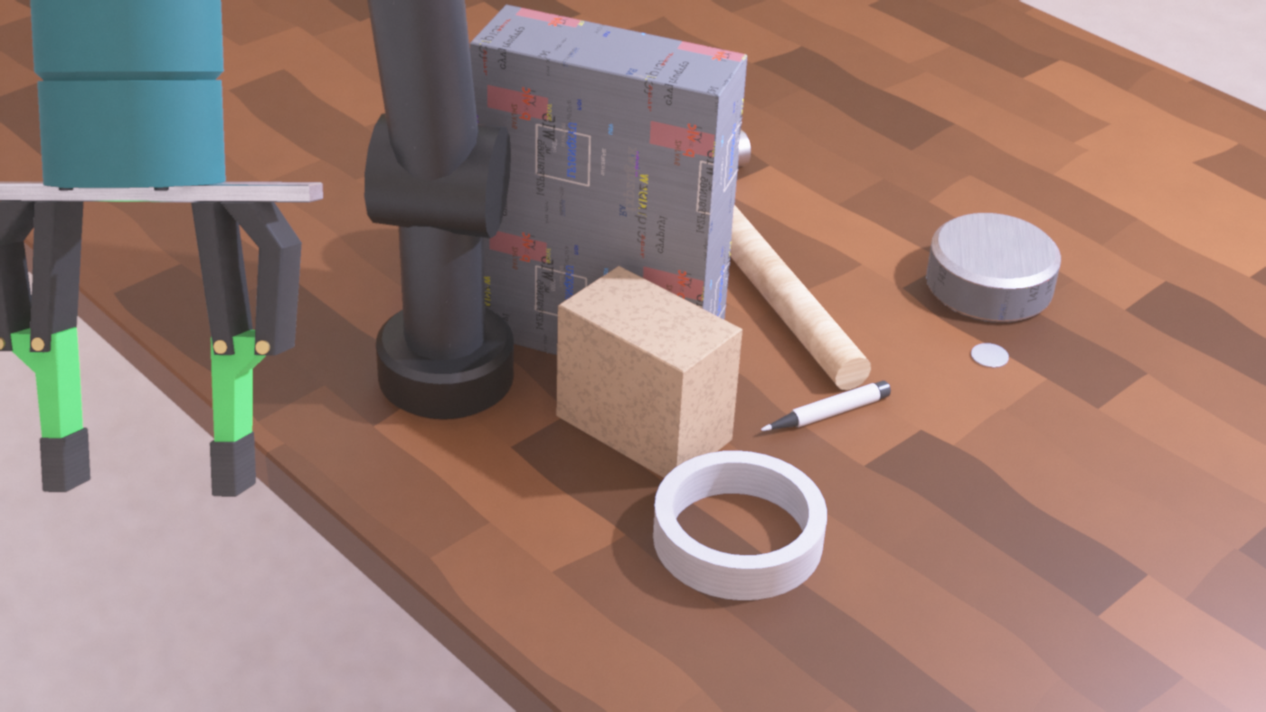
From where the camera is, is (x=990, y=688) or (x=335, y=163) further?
(x=335, y=163)

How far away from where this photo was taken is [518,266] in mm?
1097

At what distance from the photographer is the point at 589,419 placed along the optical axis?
3.482 feet

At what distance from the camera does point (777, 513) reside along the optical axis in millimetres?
1021

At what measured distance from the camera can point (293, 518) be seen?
81.56 inches

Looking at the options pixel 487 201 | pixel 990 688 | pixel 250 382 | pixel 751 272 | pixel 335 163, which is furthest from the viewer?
pixel 335 163

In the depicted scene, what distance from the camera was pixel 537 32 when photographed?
102.5cm

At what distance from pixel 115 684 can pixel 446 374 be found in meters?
0.976

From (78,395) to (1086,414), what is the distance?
0.663 metres

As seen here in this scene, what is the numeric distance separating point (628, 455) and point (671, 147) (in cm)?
18.4

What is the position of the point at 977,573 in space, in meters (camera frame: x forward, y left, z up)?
(0.989, -0.191, -0.120)

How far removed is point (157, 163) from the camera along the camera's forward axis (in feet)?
1.959

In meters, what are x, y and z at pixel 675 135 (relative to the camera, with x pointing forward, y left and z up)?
(1.001, -0.024, 0.123)

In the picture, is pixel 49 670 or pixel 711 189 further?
pixel 49 670

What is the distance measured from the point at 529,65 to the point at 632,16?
19.82 inches

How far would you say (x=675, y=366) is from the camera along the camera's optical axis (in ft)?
3.243

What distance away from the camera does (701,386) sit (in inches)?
39.71

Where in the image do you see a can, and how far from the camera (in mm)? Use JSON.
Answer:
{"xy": [993, 267], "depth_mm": 1162}
